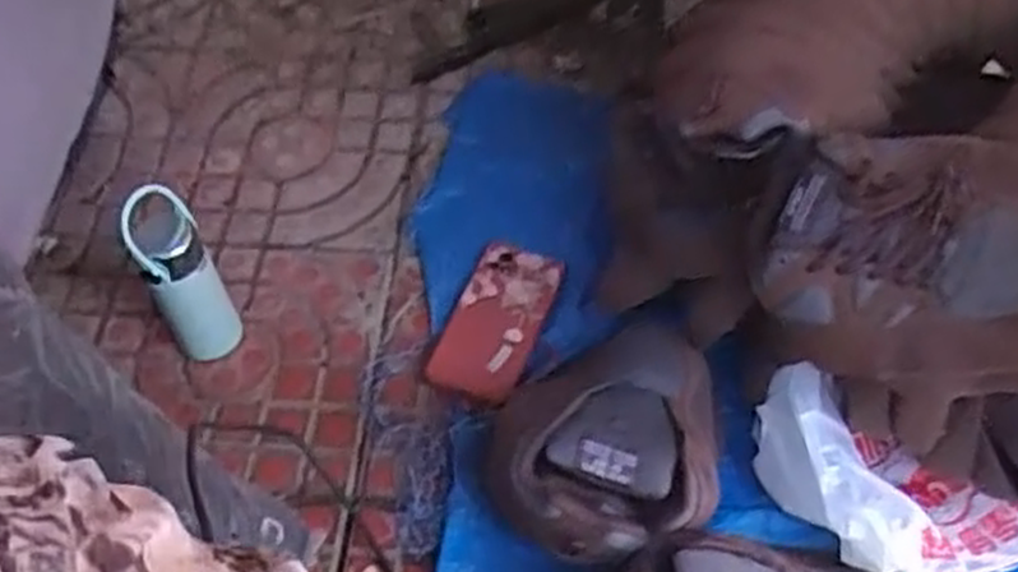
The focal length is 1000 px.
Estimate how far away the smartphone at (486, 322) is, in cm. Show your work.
Opposite edges: (525, 250), (463, 393)
Physical size across the line of sight ≈ 13.7 cm
Size in the image = √((525 - 463)² + (393 - 250)²) = 156 px
Depth = focal length · physical size / size in the image = 1000 · 13.7 / 156 = 87.8 cm
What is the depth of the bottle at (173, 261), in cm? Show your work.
Opposite edges: (135, 188), (226, 355)
Physical size across the line of sight ≈ 15.8 cm
Size in the image = √((226 - 135)² + (355 - 188)²) = 190 px
Depth = focal length · physical size / size in the image = 1000 · 15.8 / 190 = 83.2 cm
